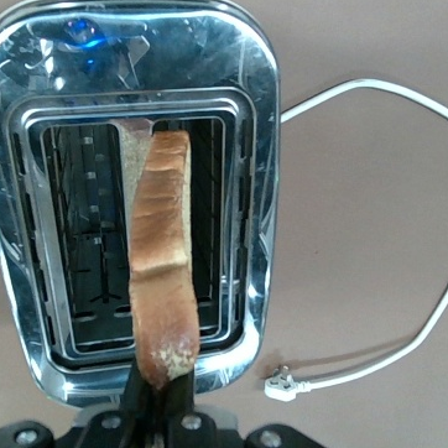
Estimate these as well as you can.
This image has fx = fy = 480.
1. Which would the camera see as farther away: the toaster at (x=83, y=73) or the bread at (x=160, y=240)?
toaster
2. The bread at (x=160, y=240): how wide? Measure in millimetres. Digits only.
19
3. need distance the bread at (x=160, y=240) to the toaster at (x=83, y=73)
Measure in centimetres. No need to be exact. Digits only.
11
